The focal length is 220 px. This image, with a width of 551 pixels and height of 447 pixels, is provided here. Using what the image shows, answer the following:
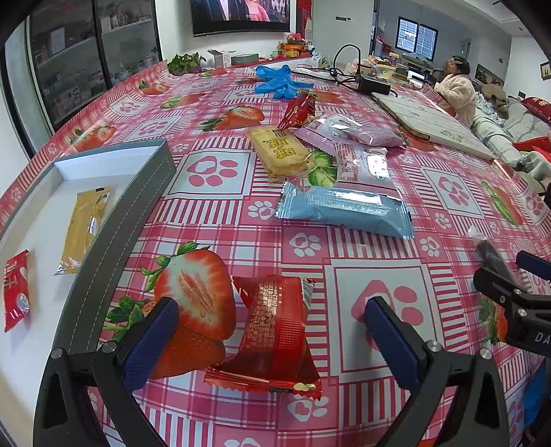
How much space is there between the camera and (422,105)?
0.364m

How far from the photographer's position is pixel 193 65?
57.94 inches

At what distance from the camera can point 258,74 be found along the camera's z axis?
408 mm

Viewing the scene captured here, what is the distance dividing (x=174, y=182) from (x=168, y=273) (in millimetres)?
89

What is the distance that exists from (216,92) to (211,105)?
0.280 feet

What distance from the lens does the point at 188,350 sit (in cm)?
9.1

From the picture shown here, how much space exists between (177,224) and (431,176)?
247mm

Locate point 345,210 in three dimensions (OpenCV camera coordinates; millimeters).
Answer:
(44, -9, 134)

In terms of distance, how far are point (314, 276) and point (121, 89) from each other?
49.9cm

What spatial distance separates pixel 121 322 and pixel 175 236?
68 mm

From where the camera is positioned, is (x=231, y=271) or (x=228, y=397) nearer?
(x=228, y=397)

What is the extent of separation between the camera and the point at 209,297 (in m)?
0.111

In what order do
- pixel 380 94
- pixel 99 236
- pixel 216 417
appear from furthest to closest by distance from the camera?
pixel 380 94 > pixel 99 236 > pixel 216 417

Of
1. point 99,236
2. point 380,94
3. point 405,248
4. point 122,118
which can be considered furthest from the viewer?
point 380,94

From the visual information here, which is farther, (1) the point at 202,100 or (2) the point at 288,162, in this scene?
(1) the point at 202,100

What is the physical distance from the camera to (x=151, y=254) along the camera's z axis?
127mm

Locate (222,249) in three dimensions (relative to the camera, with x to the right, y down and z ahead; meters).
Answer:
(-0.032, 0.016, 0.132)

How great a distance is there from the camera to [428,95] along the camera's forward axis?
1.459 feet

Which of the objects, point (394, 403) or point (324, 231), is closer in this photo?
point (394, 403)

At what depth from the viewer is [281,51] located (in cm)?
241.4

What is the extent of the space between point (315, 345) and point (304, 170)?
0.440ft

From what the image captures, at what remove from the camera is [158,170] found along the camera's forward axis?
0.497ft

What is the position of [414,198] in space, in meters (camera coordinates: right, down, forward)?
(0.122, -0.023, 0.166)
